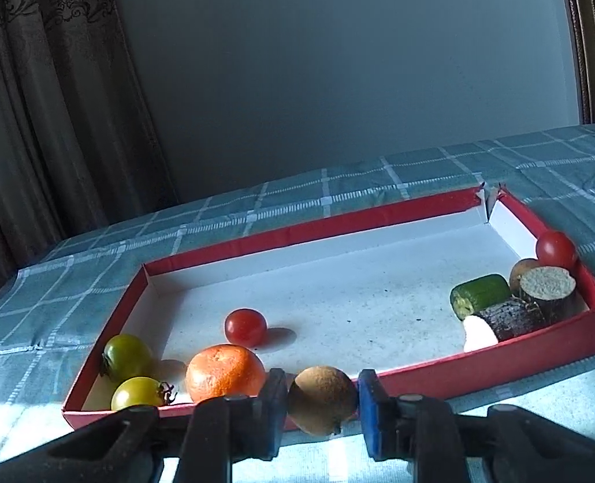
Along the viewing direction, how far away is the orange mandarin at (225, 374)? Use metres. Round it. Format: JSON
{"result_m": 0.21}

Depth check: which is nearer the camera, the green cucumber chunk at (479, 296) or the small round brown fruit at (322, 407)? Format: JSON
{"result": "small round brown fruit"}

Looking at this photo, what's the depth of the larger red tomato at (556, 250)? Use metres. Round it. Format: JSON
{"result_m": 0.22}

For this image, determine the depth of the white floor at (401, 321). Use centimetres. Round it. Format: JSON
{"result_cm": 27}

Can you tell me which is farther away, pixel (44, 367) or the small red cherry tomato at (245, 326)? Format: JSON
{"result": "pixel (44, 367)"}

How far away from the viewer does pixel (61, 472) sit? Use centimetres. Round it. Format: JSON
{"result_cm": 6}

